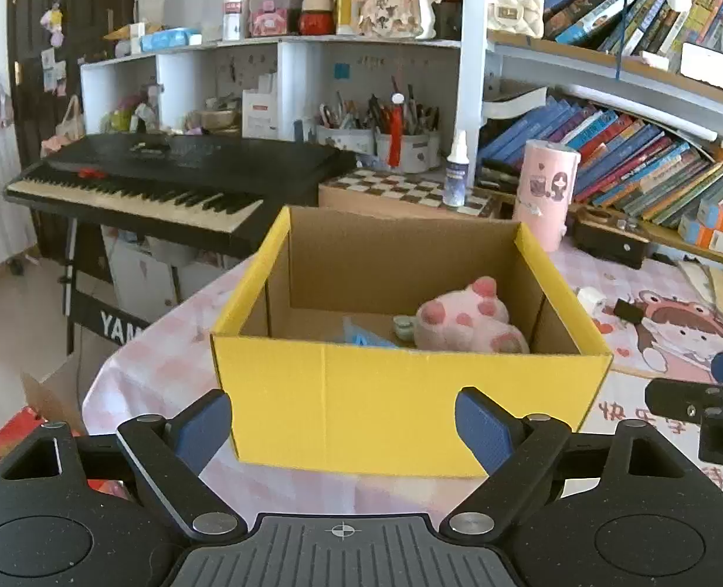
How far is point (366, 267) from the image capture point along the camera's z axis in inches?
17.18

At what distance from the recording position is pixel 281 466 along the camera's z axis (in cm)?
29.0

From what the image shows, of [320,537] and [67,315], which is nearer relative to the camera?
[320,537]

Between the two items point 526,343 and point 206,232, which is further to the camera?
point 206,232

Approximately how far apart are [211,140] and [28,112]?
5.415 feet

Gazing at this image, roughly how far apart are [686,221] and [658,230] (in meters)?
0.062

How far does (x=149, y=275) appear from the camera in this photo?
1.297 m

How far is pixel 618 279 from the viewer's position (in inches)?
22.57

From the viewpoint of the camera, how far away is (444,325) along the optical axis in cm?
35.1

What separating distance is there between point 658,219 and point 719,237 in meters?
0.134

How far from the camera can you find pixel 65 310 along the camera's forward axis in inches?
44.69

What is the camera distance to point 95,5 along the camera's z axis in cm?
118.3

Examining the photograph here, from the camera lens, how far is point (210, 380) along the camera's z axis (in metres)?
0.365

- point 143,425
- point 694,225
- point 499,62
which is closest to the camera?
point 143,425

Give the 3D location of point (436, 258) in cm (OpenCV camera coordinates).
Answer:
(7.4, -3.5, 42.5)

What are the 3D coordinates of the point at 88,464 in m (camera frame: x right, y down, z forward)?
(-0.060, 0.038, 0.078)

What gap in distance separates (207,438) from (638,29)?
861mm

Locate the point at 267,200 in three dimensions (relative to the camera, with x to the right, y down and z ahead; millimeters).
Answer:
(-153, -152, 689)

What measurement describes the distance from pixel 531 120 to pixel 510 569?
0.816 meters

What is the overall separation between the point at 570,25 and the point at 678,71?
0.213 m

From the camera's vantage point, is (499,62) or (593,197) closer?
(593,197)

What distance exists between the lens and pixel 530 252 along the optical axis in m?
0.374

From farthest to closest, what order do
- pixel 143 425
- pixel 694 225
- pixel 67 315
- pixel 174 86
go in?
pixel 67 315 > pixel 174 86 > pixel 694 225 > pixel 143 425
